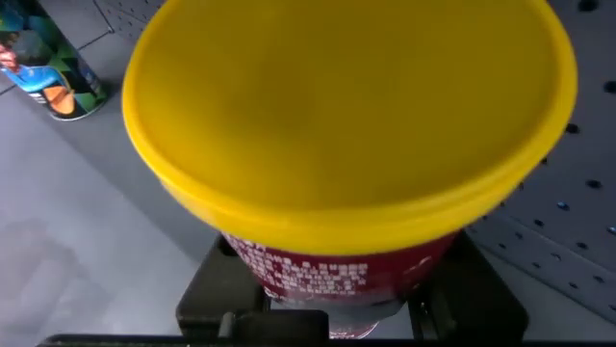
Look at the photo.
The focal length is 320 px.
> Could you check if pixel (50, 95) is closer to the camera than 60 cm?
yes
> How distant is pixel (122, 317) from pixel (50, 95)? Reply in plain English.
The straight-line distance between pixel (50, 95) and pixel (122, 317) is 23.1 cm.
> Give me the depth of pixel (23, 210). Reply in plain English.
The camera sees pixel (23, 210) at a depth of 30.5 cm.
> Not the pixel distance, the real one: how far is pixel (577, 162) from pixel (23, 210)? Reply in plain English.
The 3D distance between pixel (577, 162) and pixel (23, 210) comes to 42.7 cm.
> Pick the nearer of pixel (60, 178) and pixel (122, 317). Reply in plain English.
For pixel (60, 178) versus pixel (122, 317), closer to the camera is pixel (122, 317).
